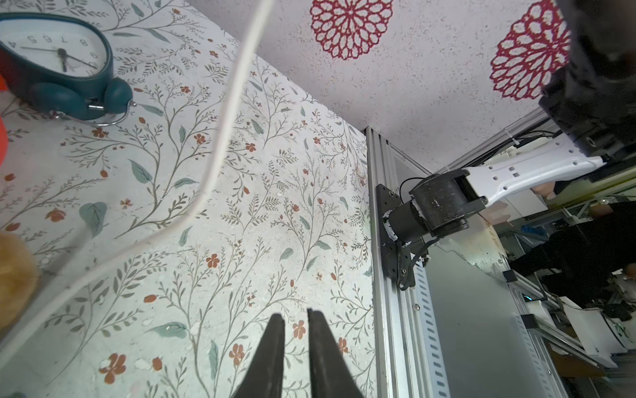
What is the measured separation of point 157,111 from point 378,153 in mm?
477

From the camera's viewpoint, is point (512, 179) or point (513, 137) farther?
point (513, 137)

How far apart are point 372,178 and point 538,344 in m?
0.568

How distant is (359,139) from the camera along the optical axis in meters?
0.555

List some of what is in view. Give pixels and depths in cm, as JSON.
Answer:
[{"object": "white dial", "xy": [57, 65], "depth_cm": 20.1}]

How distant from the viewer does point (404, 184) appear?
570 mm

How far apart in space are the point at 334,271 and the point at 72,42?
14.83 inches

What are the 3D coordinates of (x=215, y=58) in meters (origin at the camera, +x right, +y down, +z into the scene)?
(-0.159, -0.236, 0.406)

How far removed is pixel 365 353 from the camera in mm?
279

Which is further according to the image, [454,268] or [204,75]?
[454,268]

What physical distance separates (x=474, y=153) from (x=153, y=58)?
782 mm

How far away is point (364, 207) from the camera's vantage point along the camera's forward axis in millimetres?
432

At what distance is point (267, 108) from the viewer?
1.371 ft

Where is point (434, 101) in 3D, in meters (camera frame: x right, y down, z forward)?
(0.332, -0.226, 0.562)

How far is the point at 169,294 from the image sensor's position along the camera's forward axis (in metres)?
0.204

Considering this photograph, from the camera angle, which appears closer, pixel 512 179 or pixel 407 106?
pixel 512 179

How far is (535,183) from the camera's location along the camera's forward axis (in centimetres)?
34.1

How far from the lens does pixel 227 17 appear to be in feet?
1.671
